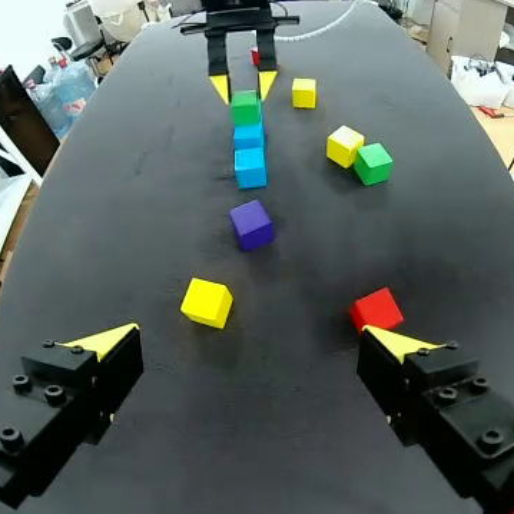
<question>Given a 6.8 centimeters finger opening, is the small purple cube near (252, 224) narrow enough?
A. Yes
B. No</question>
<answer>A</answer>
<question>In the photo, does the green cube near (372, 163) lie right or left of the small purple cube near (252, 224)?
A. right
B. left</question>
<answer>A</answer>
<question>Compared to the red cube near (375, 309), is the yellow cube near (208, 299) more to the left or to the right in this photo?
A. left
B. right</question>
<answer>A</answer>
